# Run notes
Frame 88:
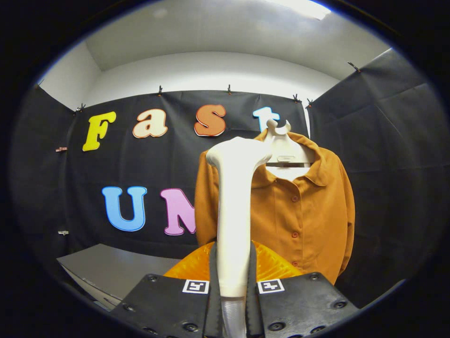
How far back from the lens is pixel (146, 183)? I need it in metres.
0.796 m
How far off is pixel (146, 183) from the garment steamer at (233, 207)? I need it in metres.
0.809 m
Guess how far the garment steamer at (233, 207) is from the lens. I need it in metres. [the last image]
0.129 m
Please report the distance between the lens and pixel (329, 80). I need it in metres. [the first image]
1.391 m
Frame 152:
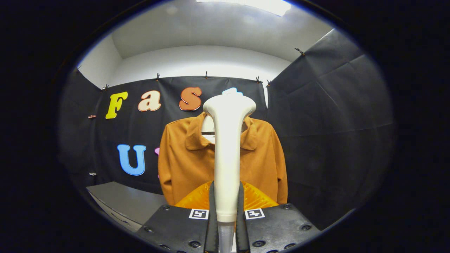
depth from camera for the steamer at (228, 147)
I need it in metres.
0.127 m
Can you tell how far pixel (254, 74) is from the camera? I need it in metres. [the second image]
1.222 m
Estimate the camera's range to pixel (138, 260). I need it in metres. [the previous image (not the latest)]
0.427 m
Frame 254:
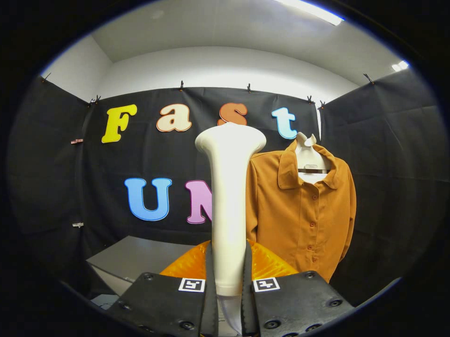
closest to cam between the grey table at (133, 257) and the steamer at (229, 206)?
the steamer
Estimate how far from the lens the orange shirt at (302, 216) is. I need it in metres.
0.396 m
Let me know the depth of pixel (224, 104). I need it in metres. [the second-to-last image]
0.147 m
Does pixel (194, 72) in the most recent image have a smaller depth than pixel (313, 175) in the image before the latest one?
no
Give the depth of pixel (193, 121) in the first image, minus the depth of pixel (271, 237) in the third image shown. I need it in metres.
0.552 m
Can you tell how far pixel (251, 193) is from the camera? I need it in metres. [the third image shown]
0.419 m
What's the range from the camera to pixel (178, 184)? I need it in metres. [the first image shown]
0.829 m
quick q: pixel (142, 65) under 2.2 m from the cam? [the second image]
yes
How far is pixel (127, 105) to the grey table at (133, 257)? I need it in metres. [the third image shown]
1.110 m
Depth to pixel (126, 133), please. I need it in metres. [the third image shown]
0.866 m
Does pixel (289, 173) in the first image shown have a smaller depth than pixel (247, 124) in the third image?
yes
